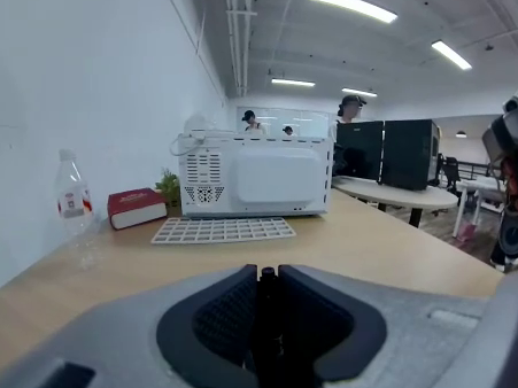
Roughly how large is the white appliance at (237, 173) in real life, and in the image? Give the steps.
Actual size ≈ 45.2 cm
Endpoints: (179, 173), (330, 173)
Apparent size = 330 - 179 = 151 px
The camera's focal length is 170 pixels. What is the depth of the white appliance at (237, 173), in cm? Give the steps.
Depth = focal length · actual size / apparent size = 170 · 45.2 / 151 = 50.9 cm
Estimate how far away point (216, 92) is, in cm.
320.5
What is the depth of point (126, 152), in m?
0.730
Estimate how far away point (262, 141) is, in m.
0.476
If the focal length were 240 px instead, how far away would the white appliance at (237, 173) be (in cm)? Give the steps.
Depth = focal length · actual size / apparent size = 240 · 45.2 / 151 = 71.8 cm
